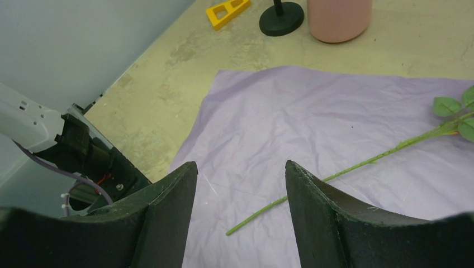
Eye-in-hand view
Input: The salmon-pink vase is the destination. Which way should the green leaf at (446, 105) be pushed: left or right?
1: left 2: right
Output: 1
Input: Should the salmon-pink vase go down or up in the frame in order to reach the green leaf?
1: up 2: down
Output: 2
